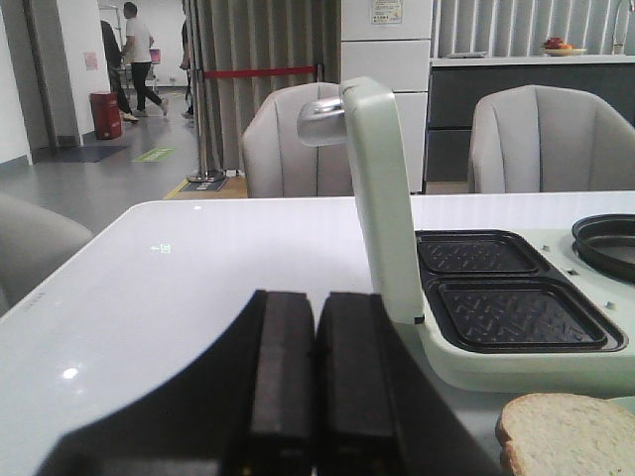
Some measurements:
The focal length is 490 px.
Query: Am I right that the point at (x=555, y=275) is closer to the camera than the open lid at (x=382, y=198), or not? (Y/N)
Result: N
Query: Am I right that the point at (x=581, y=209) is closer to the camera than the point at (x=596, y=421), or not? (Y/N)
Result: N
Query: Am I right that the point at (x=497, y=209) is closer to the camera than the point at (x=33, y=275), or not? (Y/N)
Result: N
Query: Am I right that the point at (x=79, y=246) is closer to the camera than the point at (x=169, y=416), or not? (Y/N)
Result: N
Query: Not the pixel distance, the real one: how far is the point at (x=79, y=246) from the open lid at (x=382, y=198) in m? Round it.
Result: 0.60
